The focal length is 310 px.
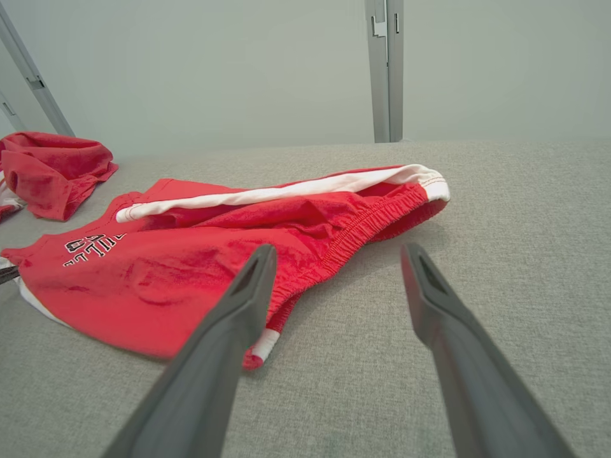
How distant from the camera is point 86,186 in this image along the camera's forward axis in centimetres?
43.6

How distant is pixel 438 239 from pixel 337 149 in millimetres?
229

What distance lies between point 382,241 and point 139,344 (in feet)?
0.61

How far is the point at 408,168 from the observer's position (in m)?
0.22

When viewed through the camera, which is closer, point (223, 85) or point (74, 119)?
point (223, 85)

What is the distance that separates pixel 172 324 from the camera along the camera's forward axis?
0.21m

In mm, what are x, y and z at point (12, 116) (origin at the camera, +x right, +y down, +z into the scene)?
(-770, -297, 842)

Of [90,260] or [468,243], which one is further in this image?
[90,260]

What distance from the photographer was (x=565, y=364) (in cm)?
15.4

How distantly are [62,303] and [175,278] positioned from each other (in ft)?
0.34

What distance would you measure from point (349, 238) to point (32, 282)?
0.27 m

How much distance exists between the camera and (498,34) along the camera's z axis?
0.54 meters

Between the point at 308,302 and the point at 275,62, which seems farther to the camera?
the point at 275,62

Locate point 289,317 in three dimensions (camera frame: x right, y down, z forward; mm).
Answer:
(-10, 59, 210)

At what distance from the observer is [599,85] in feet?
1.75

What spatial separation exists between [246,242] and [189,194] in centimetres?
12.2

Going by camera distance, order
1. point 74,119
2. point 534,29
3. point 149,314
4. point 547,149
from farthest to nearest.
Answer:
1. point 74,119
2. point 534,29
3. point 547,149
4. point 149,314

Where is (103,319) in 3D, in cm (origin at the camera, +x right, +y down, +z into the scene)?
(-14.6, 6.5, 23.5)

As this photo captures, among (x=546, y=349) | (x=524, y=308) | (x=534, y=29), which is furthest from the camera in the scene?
(x=534, y=29)

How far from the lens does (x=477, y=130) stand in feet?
2.13

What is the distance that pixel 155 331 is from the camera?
0.699ft

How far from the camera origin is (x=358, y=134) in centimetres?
72.0

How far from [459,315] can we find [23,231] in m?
0.49
